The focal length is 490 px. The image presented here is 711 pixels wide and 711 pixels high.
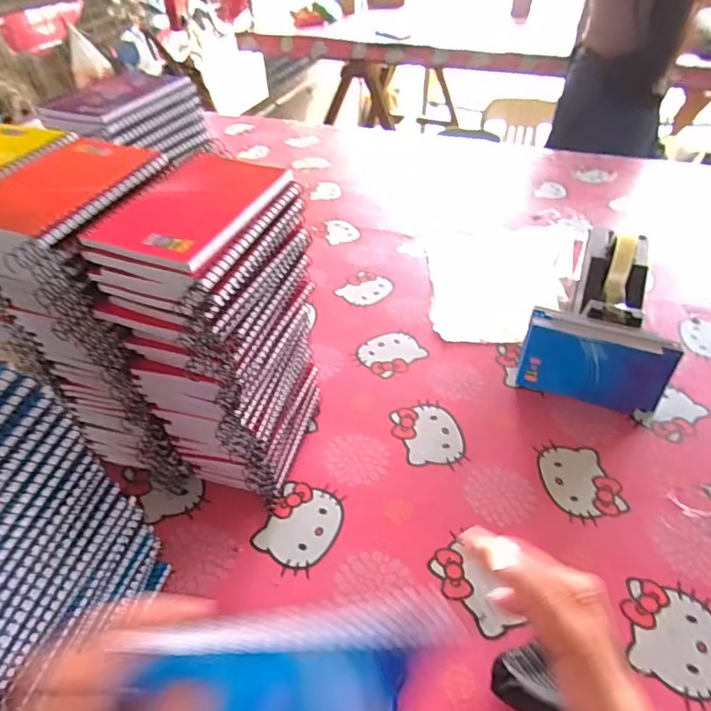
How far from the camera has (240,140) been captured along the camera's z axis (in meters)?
1.152

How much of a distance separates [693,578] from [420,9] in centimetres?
253.5

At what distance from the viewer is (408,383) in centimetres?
58.6

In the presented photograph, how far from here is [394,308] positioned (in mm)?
688

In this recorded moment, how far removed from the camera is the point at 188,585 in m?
0.421

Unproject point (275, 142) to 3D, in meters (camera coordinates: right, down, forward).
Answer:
(-0.187, -0.494, 1.138)

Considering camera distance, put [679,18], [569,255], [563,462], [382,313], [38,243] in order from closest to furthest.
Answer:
[38,243] < [563,462] < [382,313] < [569,255] < [679,18]

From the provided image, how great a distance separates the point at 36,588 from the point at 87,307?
0.176 meters

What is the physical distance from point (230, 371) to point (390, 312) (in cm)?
37.1

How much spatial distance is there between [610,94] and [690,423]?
131.3cm

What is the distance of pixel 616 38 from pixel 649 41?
0.355 ft

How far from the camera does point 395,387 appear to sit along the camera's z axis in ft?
1.906

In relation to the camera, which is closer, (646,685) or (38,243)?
(38,243)

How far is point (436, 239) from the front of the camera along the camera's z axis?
819 mm

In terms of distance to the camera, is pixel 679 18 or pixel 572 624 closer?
pixel 572 624

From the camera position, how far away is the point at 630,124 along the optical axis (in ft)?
4.860

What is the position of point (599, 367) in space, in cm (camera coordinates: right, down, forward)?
(26.7, 1.3, 53.7)

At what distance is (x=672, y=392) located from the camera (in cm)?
56.3

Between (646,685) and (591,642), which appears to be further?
(646,685)

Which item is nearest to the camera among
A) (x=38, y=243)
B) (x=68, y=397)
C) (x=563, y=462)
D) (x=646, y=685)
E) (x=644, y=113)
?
(x=38, y=243)

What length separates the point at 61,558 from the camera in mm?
310

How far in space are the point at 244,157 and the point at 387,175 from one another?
12.89 inches

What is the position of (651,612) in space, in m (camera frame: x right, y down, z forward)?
(0.241, 0.210, 0.400)
